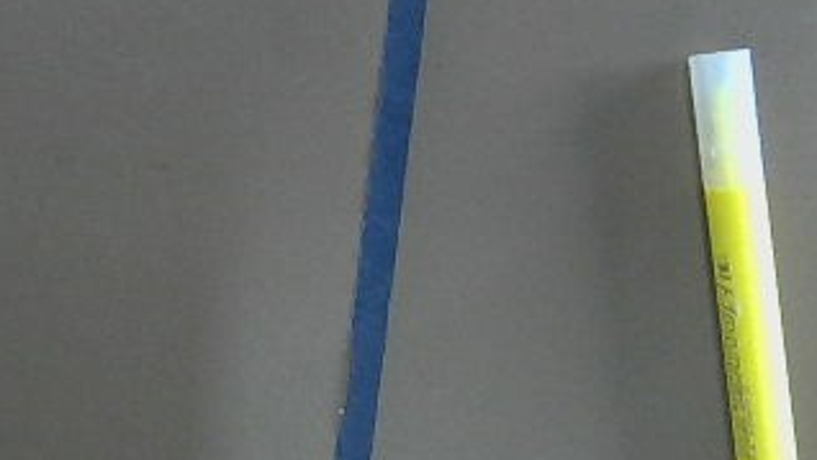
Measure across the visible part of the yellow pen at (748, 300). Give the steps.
True span ≈ 1.6 cm
Edges: (715, 304), (776, 297)
Span in the image = √((776 - 715)² + (304 - 297)²) = 61 px
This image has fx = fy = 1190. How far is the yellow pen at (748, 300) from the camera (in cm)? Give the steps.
Depth = focal length × true span / span in the image = 1190 × 1.6 / 61 = 31.2 cm
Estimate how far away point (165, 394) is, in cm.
32.8
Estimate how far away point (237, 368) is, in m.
0.327
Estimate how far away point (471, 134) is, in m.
0.322
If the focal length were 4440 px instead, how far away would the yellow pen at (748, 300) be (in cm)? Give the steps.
Depth = focal length × true span / span in the image = 4440 × 1.6 / 61 = 116.5 cm
